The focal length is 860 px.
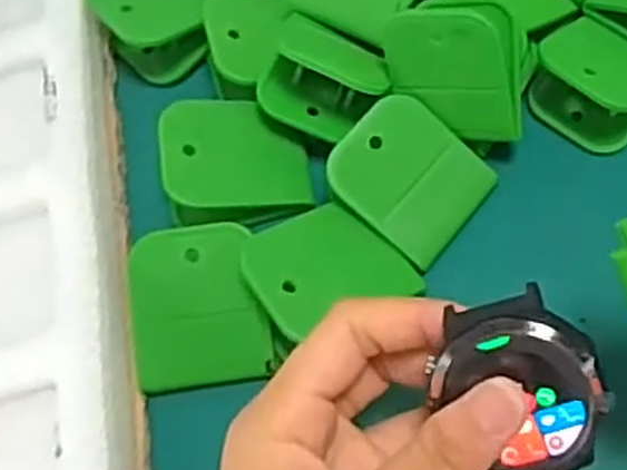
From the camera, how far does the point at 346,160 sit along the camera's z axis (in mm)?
320

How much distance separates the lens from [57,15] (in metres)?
0.372

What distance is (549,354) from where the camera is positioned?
22.9cm

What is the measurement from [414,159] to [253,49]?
8.3cm

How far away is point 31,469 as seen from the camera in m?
0.303

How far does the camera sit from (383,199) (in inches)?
12.57

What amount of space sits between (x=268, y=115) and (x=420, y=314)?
0.414ft

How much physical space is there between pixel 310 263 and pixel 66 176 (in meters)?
0.097

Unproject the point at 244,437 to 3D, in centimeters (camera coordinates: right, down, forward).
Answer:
(-1.6, 5.4, 25.0)

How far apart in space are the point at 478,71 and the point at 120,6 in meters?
0.157

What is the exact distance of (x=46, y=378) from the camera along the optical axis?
31.0 cm

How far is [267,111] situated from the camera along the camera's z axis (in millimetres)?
342

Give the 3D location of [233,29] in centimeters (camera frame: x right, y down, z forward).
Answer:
(-3.1, -8.4, 35.4)

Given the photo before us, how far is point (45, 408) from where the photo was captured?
307mm

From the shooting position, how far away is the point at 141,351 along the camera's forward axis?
32.5 cm

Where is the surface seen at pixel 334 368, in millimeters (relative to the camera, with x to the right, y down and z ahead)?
(7, 36, 251)
